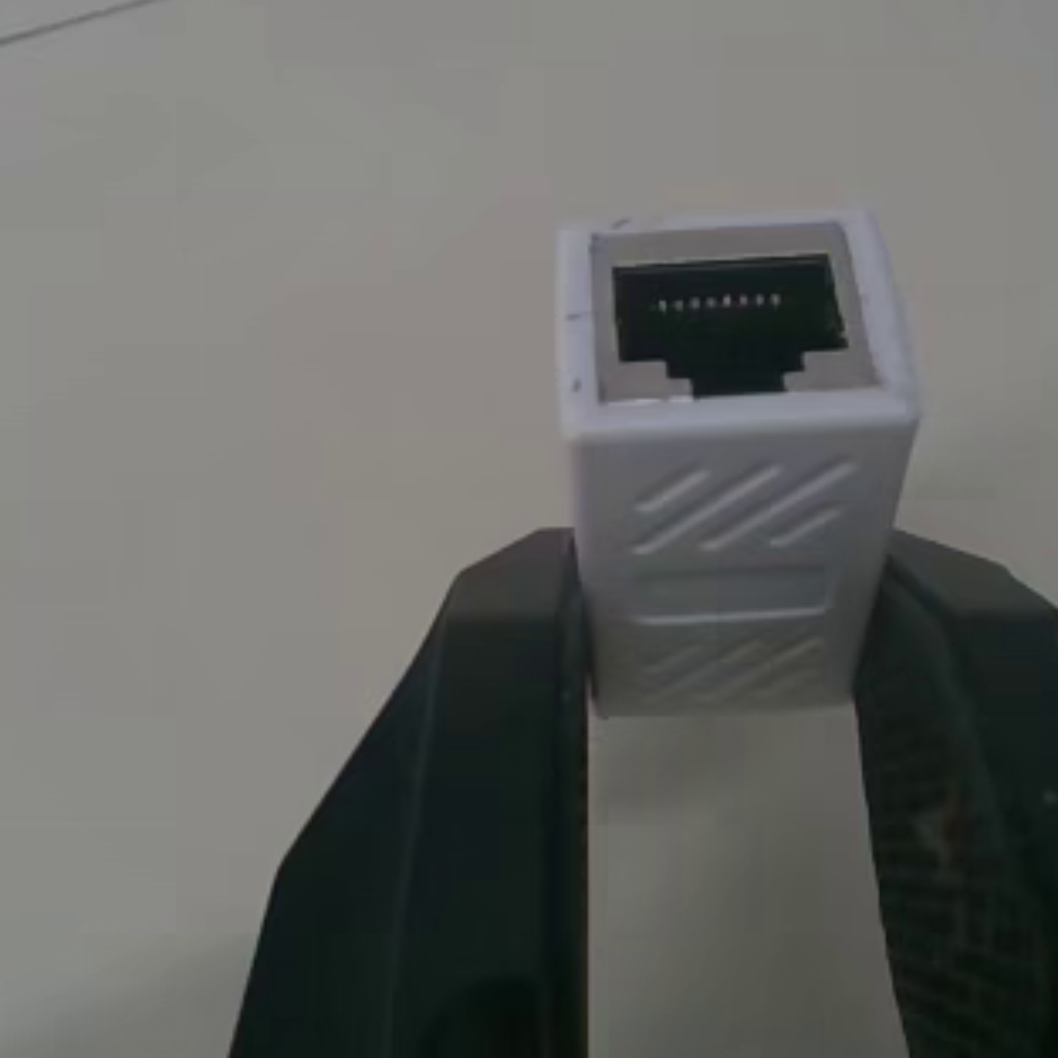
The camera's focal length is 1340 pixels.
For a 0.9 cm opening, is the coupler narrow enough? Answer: no
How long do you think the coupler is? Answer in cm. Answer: about 3.5 cm
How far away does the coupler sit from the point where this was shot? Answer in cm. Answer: about 8.0 cm
